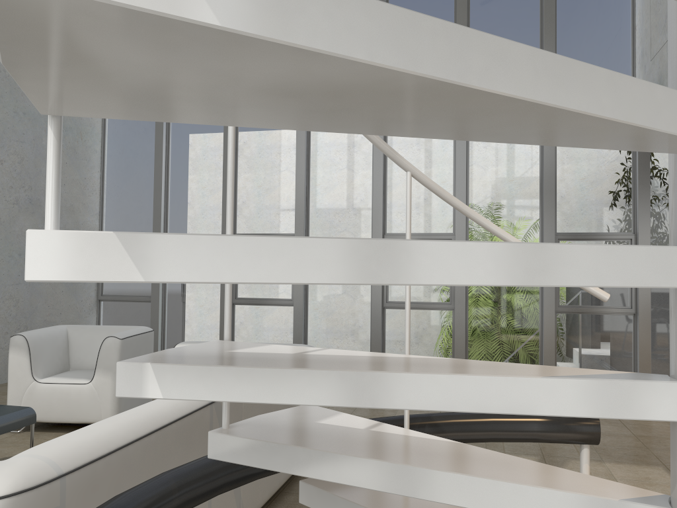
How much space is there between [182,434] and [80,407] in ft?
8.44

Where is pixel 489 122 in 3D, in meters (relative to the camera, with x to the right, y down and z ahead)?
(0.18, -0.16, 0.71)

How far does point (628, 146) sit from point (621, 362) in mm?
5937

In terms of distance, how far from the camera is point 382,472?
3.66ft

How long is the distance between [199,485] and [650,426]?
4307mm

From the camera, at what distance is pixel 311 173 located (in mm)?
6893

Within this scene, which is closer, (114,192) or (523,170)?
(523,170)

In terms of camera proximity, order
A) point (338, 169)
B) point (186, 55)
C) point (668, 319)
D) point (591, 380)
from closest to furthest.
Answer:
point (186, 55) → point (591, 380) → point (668, 319) → point (338, 169)

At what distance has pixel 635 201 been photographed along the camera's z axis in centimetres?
606

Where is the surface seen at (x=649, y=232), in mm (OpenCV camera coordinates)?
(3151, -218, 5939)

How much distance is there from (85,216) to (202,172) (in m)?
1.53

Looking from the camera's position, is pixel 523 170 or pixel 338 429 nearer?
pixel 338 429

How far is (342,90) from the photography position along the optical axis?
60cm

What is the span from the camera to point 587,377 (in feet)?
2.96

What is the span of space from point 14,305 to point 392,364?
6174mm

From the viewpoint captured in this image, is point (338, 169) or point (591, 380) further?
point (338, 169)

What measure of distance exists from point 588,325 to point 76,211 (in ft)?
19.6

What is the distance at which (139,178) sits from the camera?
7.41 m

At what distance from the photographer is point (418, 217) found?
6591 millimetres

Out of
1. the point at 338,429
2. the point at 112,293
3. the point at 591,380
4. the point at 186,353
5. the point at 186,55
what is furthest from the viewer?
the point at 112,293

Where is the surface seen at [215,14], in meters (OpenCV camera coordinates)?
(-0.09, -0.18, 0.45)

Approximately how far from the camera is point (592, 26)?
20.5 ft

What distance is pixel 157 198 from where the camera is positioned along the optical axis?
23.7 ft
